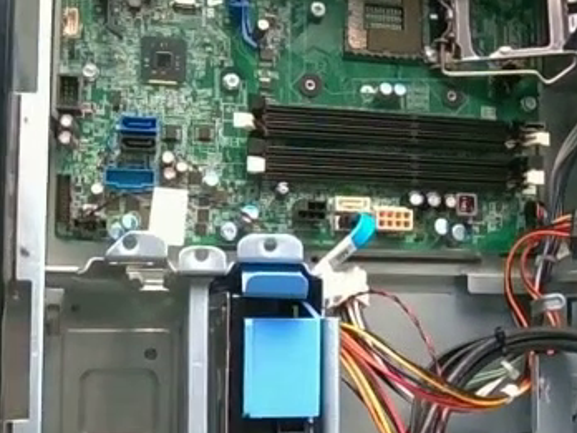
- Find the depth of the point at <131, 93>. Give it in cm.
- around 31.0 centimetres
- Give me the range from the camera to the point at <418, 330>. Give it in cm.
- around 33.6 centimetres
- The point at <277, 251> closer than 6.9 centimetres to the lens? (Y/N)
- N
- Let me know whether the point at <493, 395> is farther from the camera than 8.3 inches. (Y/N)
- Y
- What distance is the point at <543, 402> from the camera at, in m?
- around 0.286 metres
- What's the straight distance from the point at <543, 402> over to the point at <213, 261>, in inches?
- around 7.6 inches
